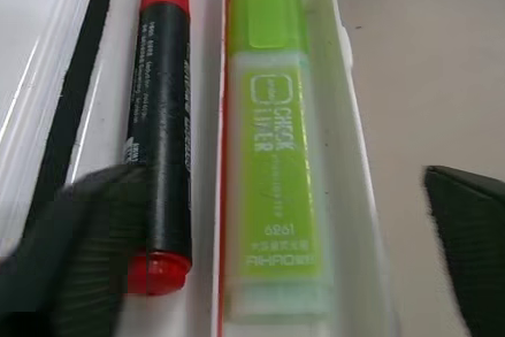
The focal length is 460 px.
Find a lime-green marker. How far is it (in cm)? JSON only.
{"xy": [277, 281], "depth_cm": 10.3}
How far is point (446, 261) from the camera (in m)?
0.098
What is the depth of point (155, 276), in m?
0.105
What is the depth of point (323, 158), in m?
0.134
